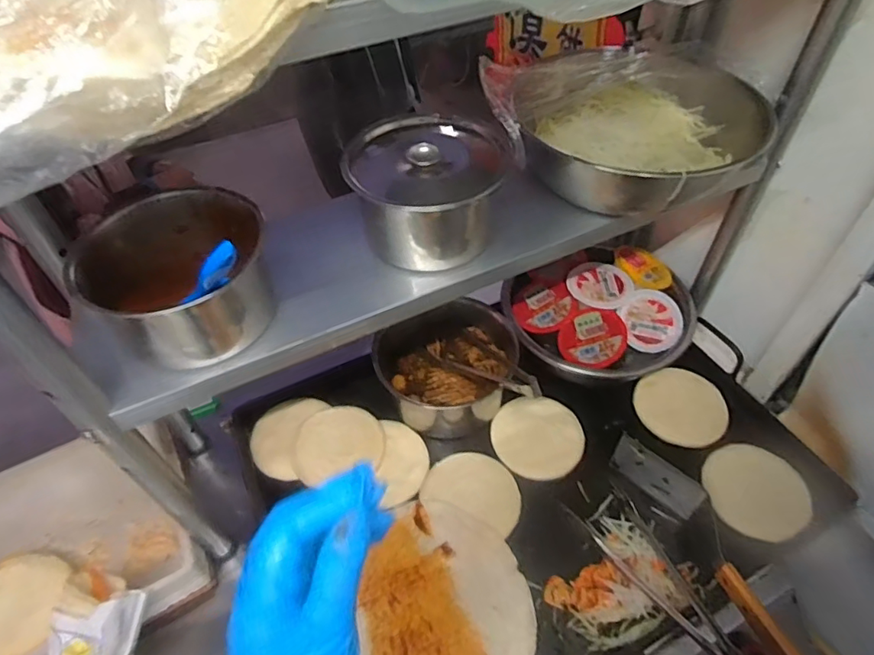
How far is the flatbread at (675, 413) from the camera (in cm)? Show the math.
Edges: (633, 407), (728, 407)
Real size ≈ 13.5 cm
Apparent size = 728 - 633 = 95 px
Focal length ≈ 540 px
Depth = focal length × real size / apparent size = 540 × 13.5 / 95 = 76.7 cm
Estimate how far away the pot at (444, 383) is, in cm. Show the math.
Edges: (392, 399), (516, 336)
Real size ≈ 19.6 cm
Apparent size = √((516 - 392)² + (399 - 336)²) = 139 px
Depth = focal length × real size / apparent size = 540 × 19.6 / 139 = 76.1 cm
